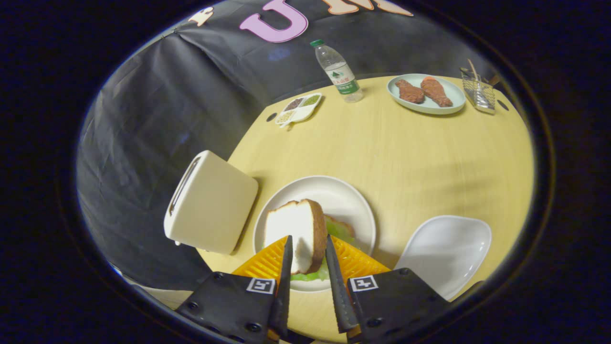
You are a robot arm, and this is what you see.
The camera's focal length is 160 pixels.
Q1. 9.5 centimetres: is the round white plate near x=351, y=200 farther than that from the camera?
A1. Yes.

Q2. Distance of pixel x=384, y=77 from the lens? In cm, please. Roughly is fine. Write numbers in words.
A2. Thirty-seven centimetres.

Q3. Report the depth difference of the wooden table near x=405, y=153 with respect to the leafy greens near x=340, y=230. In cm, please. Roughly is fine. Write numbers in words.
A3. Five centimetres.

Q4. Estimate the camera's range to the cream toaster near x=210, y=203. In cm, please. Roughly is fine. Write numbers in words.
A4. Twenty-five centimetres.

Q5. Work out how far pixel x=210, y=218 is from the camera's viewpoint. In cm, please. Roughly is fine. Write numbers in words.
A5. Twenty-five centimetres.

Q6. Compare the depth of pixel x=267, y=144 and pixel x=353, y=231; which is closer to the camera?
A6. Pixel x=353, y=231.

